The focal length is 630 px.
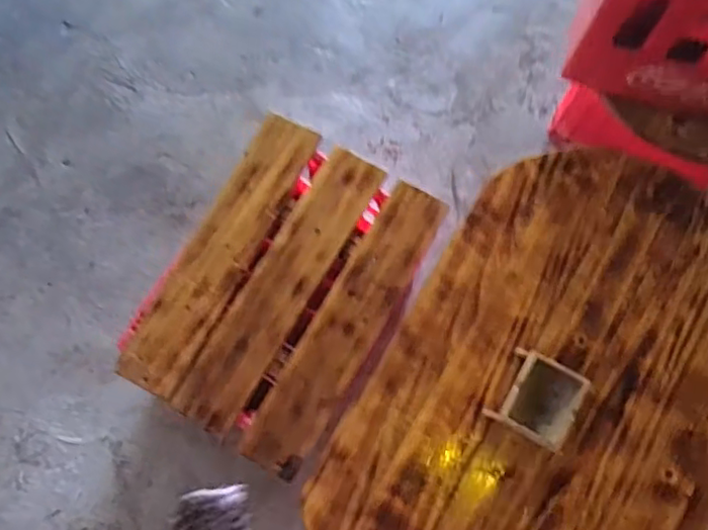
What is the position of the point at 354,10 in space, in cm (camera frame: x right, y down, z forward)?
(0.1, -52.2, 130.0)

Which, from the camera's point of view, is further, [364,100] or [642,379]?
[364,100]

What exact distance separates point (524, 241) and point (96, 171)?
2.692 ft

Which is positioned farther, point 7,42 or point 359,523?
point 7,42

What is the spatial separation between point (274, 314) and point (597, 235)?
0.428m

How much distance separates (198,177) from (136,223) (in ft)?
0.490

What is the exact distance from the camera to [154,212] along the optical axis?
1.191m

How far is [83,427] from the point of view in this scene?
108.1cm

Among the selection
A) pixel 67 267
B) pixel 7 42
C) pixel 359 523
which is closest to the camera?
pixel 359 523

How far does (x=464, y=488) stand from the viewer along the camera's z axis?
2.342 feet

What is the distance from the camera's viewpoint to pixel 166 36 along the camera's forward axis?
48.95 inches

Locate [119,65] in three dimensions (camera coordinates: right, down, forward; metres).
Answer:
(-0.452, -0.386, 1.224)

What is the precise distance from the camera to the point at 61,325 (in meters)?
1.099

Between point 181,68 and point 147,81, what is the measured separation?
0.233 ft

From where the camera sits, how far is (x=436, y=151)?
121.1 cm

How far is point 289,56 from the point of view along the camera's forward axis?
4.187 ft

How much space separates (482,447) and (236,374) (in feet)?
1.085

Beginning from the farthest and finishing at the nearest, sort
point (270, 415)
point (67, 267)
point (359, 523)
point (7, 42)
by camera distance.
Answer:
point (7, 42)
point (67, 267)
point (270, 415)
point (359, 523)

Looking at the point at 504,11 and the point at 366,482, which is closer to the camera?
the point at 366,482

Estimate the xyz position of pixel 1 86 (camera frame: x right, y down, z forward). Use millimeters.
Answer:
(-679, -344, 1221)

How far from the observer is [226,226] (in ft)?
2.840

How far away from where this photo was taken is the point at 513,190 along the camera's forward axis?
806 mm

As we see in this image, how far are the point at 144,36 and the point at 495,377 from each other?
957mm
